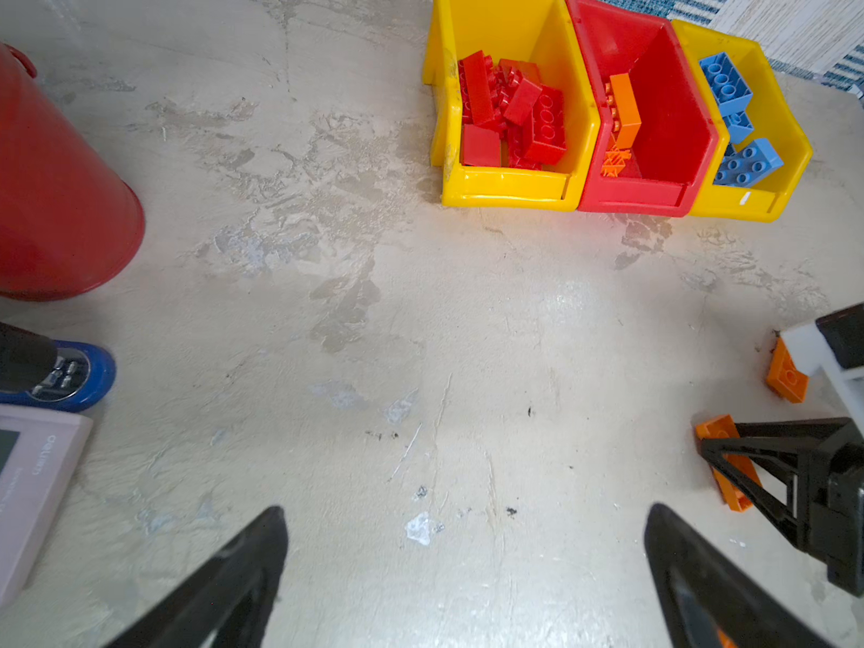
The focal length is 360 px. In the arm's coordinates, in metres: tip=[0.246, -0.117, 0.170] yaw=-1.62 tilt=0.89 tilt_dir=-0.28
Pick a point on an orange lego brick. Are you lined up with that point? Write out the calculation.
Orange lego brick: pixel (785, 379)
Spot straight below the gripper: (401, 491)
Error right in the picture ≈ 0.342 m
Error up in the picture ≈ 0.084 m
Picture right, in the arm's axes = (cos(yaw), sin(yaw)) = (cos(-1.62), sin(-1.62)) = (-0.049, -0.999)
Picture up, in the arm's axes = (-sin(yaw), cos(yaw)) = (0.999, -0.049)
Move = error right × picture right + error up × picture up = 0.342 × (-0.049, -0.999) + 0.084 × (0.999, -0.049) = (0.067, -0.346) m
New position = tip + move = (0.246, -0.117) + (0.067, -0.346) = (0.313, -0.463) m
Length of the move = √(0.067² + (-0.346)²) = 0.352 m
Lined up (within 0.02 m)? 0.352 ≥ 0.02, so no
